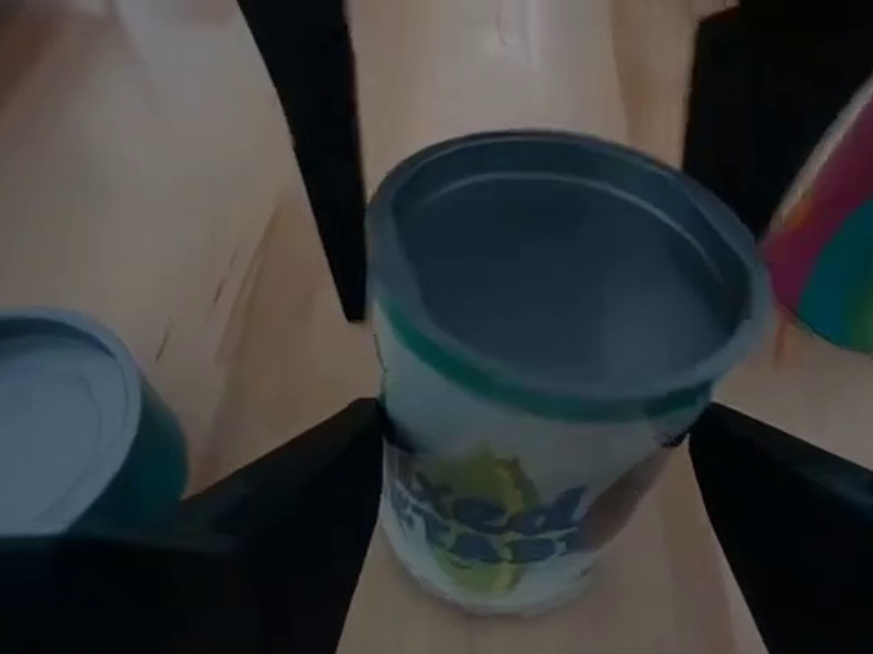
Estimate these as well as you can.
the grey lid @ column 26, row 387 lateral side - Left.
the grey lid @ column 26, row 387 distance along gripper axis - 2.0 centimeters.
